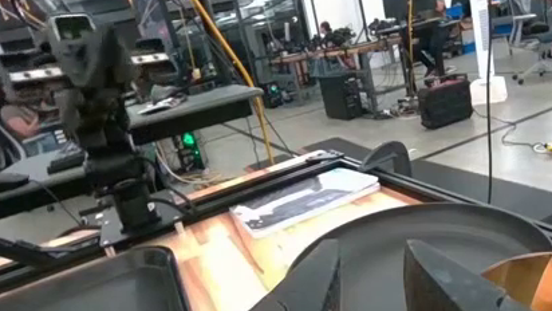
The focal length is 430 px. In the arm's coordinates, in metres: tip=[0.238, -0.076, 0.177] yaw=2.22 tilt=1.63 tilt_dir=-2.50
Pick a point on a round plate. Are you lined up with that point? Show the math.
Round plate: pixel (477, 232)
Going straight down, the gripper lands: below the image
Error right in the image ≈ 0.117 m
Error up in the image ≈ 0.359 m
Image right, in the arm's axes = (cos(yaw), sin(yaw)) = (cos(2.22), sin(2.22)) = (-0.605, 0.797)
Image up, in the arm's axes = (-sin(yaw), cos(yaw)) = (-0.797, -0.605)
Move = error right × image right + error up × image up = 0.117 × (-0.605, 0.797) + 0.359 × (-0.797, -0.605) = (-0.357, -0.124) m
Target = tip + move = (0.238, -0.076) + (-0.357, -0.124) = (-0.119, -0.200) m
Length of the move = √((-0.357)² + (-0.124)²) = 0.378 m
Lined up (within 0.02 m)? 0.378 ≥ 0.02, so no
